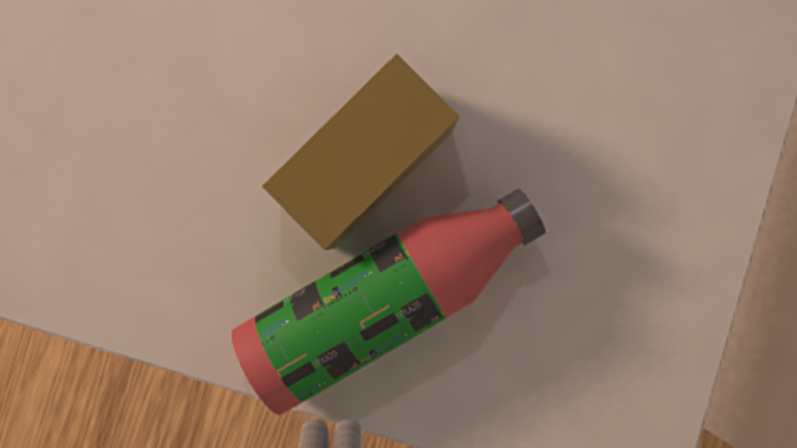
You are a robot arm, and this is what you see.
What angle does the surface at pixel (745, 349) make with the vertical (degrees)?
0 degrees
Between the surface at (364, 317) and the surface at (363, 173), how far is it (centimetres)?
7.6 cm
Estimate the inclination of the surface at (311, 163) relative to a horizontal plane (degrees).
0 degrees
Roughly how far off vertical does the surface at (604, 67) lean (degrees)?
90 degrees
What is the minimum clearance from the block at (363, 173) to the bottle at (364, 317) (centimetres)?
1.1 cm
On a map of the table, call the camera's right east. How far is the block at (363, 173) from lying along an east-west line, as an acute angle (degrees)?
45 degrees
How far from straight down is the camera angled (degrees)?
2 degrees
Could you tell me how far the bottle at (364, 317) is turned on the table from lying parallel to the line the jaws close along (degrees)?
30 degrees
